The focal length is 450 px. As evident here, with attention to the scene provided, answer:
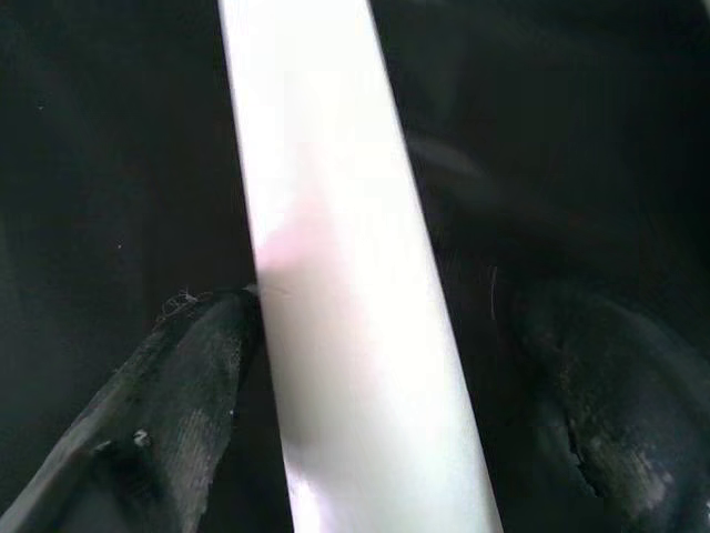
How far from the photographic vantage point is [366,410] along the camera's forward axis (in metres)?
0.082

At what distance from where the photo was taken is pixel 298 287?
9.2 centimetres

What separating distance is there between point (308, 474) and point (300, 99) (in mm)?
81

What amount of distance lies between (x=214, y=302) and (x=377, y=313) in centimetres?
3.1

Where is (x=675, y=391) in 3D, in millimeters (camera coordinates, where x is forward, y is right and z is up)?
(61, 44, -18)

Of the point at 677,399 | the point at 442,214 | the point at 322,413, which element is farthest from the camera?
the point at 442,214

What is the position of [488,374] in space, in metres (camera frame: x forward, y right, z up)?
(0.103, 0.031, -0.026)

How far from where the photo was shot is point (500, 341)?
0.103 meters

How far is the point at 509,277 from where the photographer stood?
0.350 feet

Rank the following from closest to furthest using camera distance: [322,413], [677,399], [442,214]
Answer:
1. [677,399]
2. [322,413]
3. [442,214]

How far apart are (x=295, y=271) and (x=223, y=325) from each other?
19 mm

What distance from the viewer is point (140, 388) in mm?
61

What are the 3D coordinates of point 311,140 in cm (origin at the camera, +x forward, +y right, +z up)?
(10.0, -1.0, 2.7)

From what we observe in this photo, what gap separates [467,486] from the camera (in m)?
0.081

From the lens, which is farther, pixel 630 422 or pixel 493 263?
pixel 493 263

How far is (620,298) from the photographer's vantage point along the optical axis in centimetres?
7.8

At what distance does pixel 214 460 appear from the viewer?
0.073m

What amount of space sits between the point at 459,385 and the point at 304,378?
3.0 centimetres

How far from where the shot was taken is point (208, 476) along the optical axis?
7.1 centimetres

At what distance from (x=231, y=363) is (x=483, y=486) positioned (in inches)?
2.04

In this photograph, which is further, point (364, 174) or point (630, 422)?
point (364, 174)

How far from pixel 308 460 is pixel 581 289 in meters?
0.060

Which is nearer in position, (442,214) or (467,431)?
(467,431)
